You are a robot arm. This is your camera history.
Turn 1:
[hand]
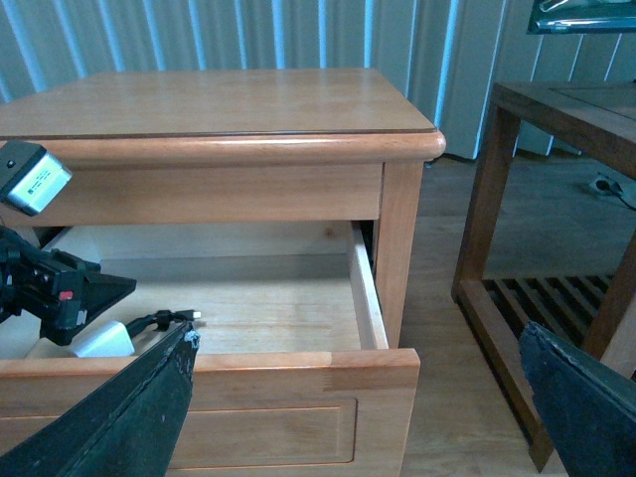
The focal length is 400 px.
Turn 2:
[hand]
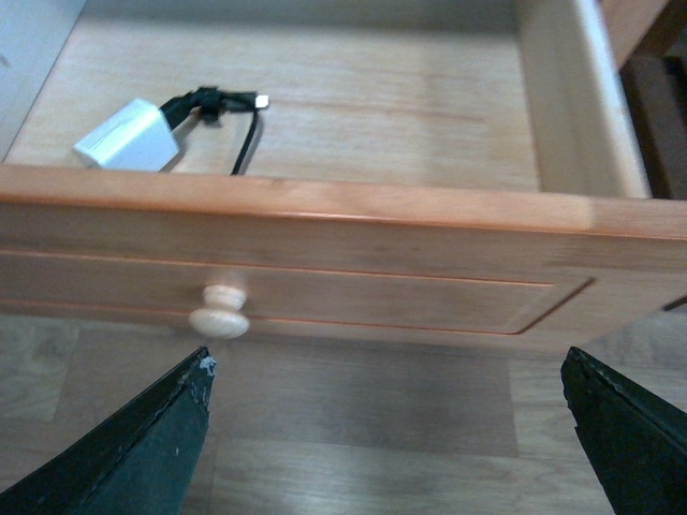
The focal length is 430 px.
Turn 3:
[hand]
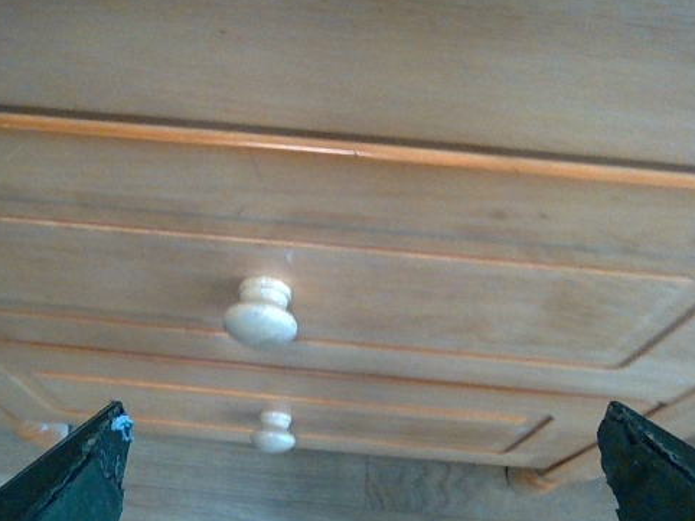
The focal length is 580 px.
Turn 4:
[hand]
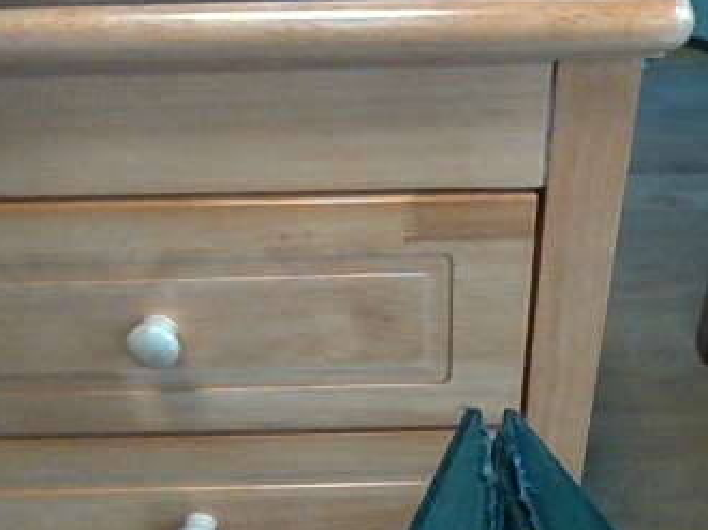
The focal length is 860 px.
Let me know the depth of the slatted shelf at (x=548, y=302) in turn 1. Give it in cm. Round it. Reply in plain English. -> That's 81 centimetres.
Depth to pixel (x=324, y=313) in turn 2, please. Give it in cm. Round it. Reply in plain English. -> That's 21 centimetres.
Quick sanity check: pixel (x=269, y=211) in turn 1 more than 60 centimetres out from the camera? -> Nope
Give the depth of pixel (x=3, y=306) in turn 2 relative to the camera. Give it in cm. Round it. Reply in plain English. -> It's roughly 24 centimetres from the lens.
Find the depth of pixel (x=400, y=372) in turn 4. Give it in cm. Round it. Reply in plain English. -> Close to 44 centimetres.
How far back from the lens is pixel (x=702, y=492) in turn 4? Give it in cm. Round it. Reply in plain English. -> It's 73 centimetres away.
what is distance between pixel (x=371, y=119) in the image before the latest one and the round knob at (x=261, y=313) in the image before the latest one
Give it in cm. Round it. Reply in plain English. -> That's roughly 8 centimetres.
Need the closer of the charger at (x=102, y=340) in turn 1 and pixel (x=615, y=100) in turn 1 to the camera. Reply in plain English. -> The charger at (x=102, y=340) in turn 1 sits closer.
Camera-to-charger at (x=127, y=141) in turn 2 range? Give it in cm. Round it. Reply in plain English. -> 23 centimetres, roughly.
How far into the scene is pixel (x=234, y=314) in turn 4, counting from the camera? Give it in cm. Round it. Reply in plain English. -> Depth: 42 centimetres.
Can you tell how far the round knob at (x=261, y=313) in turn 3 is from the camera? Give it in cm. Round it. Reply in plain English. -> About 18 centimetres.
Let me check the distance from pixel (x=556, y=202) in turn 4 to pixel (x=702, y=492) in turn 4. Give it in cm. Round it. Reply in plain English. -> I get 47 centimetres.
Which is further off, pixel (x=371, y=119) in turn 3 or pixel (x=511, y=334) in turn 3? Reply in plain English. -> Pixel (x=511, y=334) in turn 3.
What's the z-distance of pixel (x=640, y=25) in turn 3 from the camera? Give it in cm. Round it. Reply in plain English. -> About 11 centimetres from the camera.
